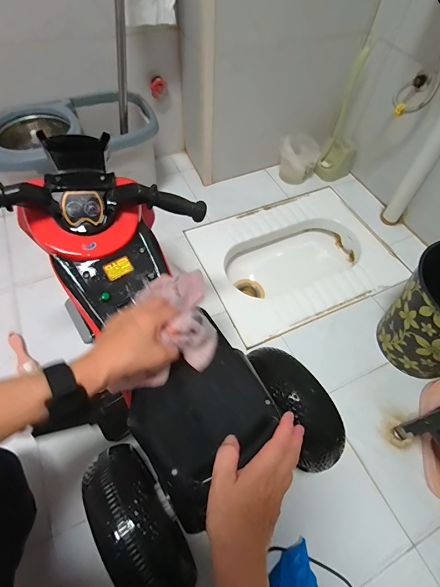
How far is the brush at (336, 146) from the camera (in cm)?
102.0
